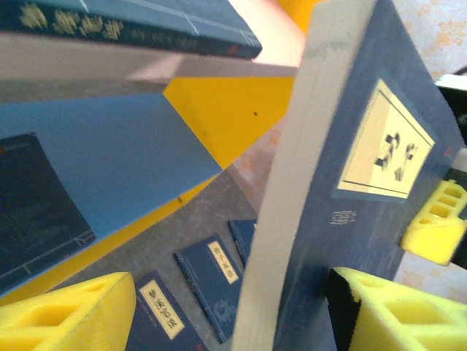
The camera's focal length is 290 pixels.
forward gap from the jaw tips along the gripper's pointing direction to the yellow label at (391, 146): 0.02m
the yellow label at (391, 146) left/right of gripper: right
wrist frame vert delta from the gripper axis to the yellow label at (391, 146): 0.04m up
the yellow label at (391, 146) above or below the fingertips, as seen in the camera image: above
